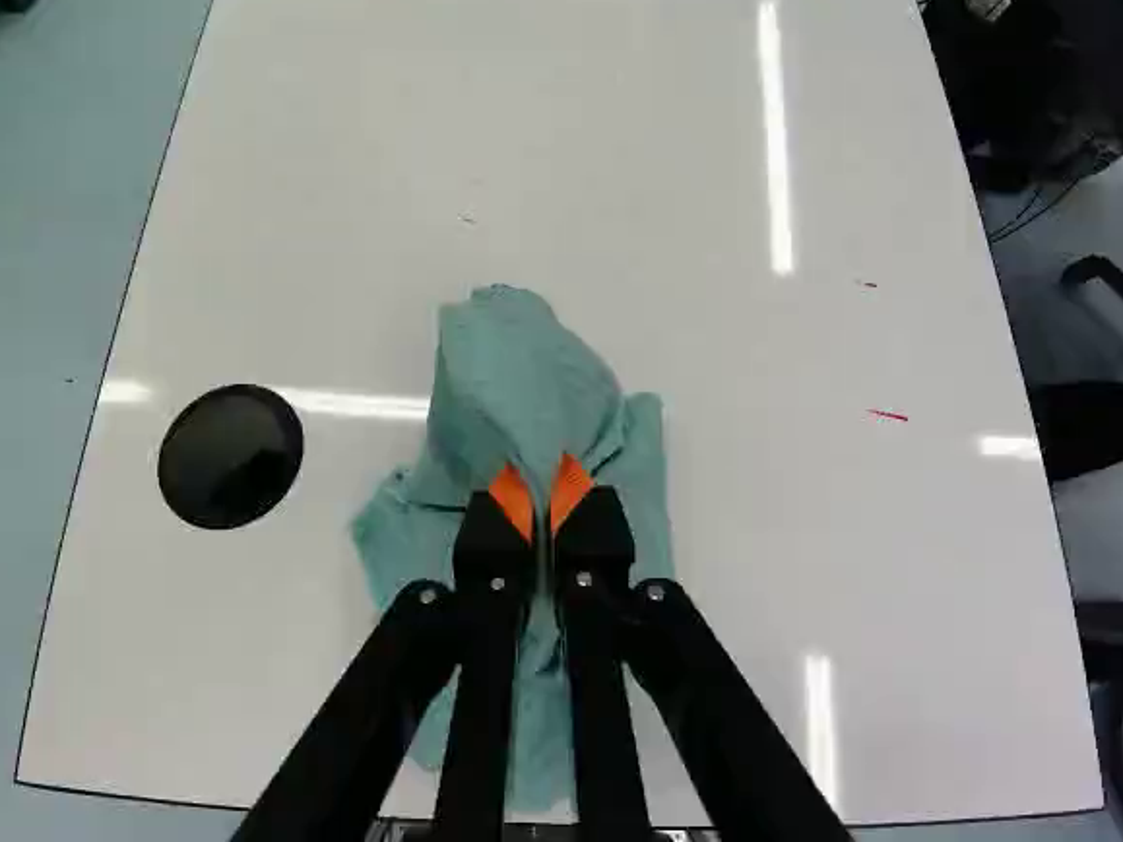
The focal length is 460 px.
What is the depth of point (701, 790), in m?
0.10
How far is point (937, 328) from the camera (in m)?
0.30
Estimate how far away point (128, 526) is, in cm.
26.8
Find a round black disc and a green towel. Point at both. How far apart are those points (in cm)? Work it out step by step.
Round black disc: at (231, 456), depth ≈ 27.6 cm
Green towel: at (524, 375), depth ≈ 18.5 cm
Offset across the image ≈ 18.5 cm
Depth offset = 27.6 − 18.5 = 9.1 cm
Total distance = √(offset across the image² + depth offset²) = √(18.5² + 9.1²) = 20.6 cm
